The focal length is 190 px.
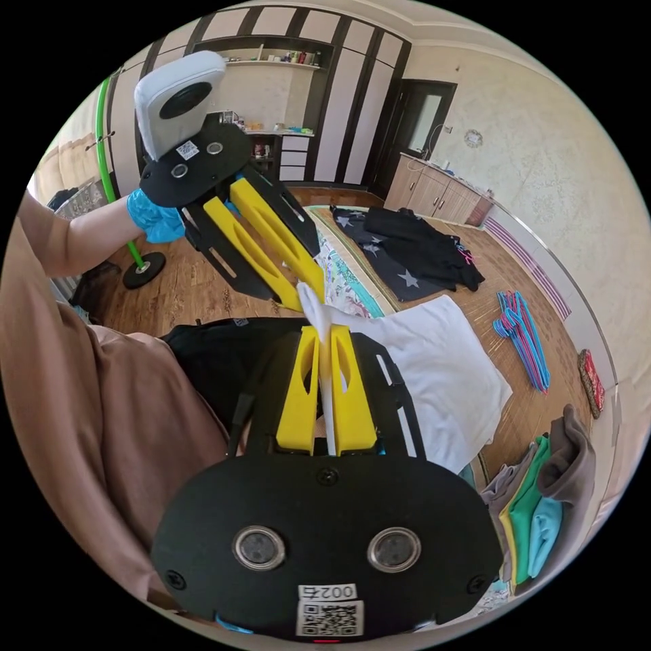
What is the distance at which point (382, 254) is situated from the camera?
1.888 ft

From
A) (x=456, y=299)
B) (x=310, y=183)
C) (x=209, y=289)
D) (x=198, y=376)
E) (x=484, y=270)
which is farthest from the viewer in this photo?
(x=310, y=183)

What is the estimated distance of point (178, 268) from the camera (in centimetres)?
112.7

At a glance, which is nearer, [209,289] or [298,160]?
[209,289]

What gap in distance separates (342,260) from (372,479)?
54.8cm

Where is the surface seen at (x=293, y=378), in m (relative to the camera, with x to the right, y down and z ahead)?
(-0.015, 0.021, 0.081)

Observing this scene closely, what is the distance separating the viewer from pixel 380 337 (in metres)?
0.38

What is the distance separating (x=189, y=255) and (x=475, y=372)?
5.985 feet

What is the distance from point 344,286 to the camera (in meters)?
0.54

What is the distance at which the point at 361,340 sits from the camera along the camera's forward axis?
10.3cm

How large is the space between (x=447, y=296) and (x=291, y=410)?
605 millimetres

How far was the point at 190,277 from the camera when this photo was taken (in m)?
1.10

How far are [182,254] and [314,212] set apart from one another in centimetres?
125.8

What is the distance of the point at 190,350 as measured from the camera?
0.21 m

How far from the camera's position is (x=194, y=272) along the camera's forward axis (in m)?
1.13

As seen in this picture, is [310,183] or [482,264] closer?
[482,264]

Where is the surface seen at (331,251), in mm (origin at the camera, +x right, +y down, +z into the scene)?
(13, -243, 567)

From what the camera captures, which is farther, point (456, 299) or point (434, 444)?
point (456, 299)

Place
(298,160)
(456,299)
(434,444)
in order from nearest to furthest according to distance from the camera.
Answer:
1. (434,444)
2. (456,299)
3. (298,160)

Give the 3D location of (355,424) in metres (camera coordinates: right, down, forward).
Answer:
(0.010, 0.035, 0.065)

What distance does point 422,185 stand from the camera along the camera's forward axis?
5.070 feet

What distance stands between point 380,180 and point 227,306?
3149 millimetres
